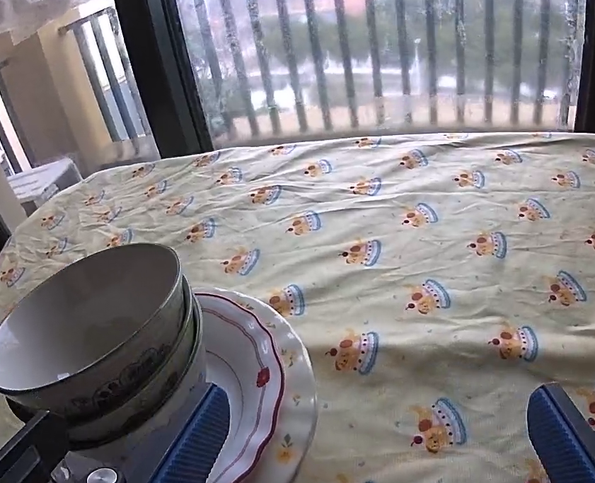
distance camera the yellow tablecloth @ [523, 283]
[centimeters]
32.5 centimeters.
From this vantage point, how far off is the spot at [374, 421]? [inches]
10.4 inches.
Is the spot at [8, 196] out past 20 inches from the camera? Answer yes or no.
Yes.
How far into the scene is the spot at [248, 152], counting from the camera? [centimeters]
61.8 centimeters.
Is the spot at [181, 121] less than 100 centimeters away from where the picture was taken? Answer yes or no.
Yes.
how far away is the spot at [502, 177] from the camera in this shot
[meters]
0.453 meters.
